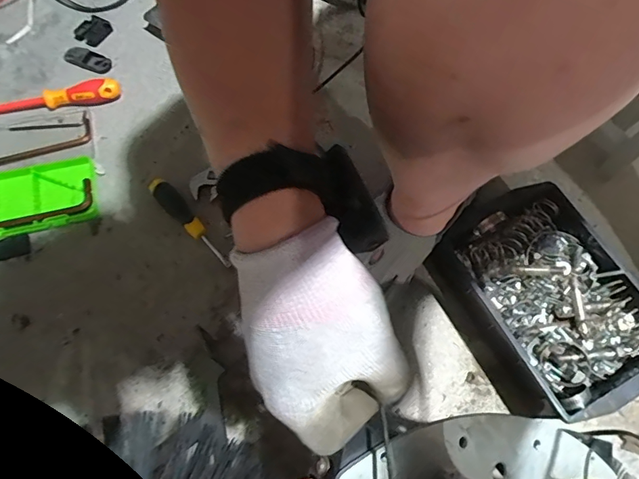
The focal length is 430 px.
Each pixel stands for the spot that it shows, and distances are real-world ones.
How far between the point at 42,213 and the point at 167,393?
295mm

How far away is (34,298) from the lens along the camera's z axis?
1.785ft

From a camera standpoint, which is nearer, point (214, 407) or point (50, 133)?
point (214, 407)

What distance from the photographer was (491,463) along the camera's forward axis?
0.995 feet

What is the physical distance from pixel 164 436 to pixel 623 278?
0.559m

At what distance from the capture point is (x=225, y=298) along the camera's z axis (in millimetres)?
553

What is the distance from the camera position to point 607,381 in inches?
19.37

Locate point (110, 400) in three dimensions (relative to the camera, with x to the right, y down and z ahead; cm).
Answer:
(-24.4, 18.8, 50.2)

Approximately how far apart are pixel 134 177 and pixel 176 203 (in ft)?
0.246

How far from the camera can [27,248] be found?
0.576 meters

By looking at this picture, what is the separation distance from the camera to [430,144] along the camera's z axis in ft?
0.876

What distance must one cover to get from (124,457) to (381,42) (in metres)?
0.496

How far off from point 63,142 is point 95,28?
0.742 feet

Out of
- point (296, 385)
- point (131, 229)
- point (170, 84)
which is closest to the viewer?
point (296, 385)

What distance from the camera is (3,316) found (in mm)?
531

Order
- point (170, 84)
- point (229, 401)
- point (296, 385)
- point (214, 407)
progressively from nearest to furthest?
point (296, 385) < point (214, 407) < point (229, 401) < point (170, 84)

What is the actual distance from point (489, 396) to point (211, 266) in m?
0.380

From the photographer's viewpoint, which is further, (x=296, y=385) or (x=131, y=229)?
(x=131, y=229)

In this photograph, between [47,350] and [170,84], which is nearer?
[47,350]

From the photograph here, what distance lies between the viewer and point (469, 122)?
226 millimetres

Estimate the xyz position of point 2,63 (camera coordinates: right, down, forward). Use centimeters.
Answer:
(-50.0, -27.8, 67.6)

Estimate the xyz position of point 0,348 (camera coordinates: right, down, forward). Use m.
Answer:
(-0.388, 0.132, 0.521)

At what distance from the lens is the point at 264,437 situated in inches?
19.44
